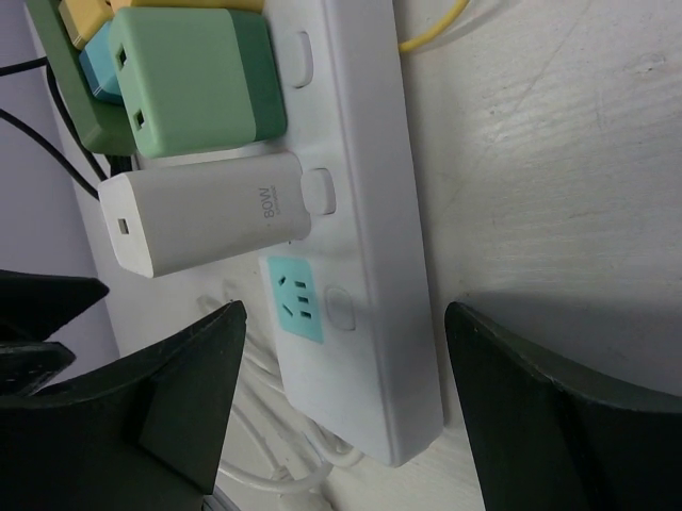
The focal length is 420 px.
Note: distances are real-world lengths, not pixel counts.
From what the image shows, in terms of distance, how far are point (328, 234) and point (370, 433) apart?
0.074 m

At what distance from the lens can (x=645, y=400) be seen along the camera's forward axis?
0.206 feet

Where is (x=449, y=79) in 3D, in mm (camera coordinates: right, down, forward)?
(31, -58, 132)

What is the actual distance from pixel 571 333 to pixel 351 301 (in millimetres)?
68

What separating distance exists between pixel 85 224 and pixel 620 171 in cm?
84.9

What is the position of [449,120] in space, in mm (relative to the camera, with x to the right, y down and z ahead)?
(32, -46, 135)

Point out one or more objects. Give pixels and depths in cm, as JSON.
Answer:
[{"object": "empty teal socket", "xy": [296, 303], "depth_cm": 17.1}, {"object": "white charger plug", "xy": [204, 224], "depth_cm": 12.9}, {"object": "green adapter", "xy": [193, 80], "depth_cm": 12.8}]

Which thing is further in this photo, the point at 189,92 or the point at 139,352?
the point at 189,92

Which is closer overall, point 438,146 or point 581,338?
point 581,338

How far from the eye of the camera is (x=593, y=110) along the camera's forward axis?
10.4cm

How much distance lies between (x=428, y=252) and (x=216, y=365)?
0.083 metres

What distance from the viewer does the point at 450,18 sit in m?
0.124

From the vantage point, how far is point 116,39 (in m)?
0.123

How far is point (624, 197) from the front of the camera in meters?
0.103

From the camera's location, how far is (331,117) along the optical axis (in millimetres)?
129

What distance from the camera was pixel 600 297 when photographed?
112 millimetres

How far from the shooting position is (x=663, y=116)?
3.69 inches

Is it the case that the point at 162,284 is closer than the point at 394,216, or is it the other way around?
the point at 394,216
